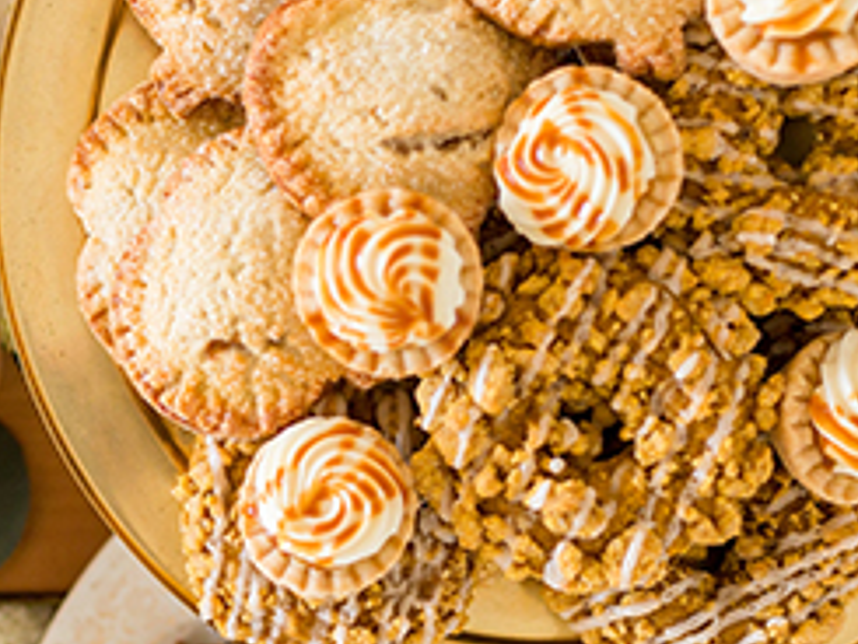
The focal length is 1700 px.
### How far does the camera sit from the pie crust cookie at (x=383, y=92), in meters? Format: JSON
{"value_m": 0.418}

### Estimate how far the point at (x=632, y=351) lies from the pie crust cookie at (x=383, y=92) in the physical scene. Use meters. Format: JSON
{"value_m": 0.088}

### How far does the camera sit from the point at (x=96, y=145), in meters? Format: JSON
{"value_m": 0.450}

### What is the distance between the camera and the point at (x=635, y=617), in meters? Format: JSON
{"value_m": 0.443}

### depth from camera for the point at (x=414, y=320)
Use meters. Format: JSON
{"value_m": 0.401}

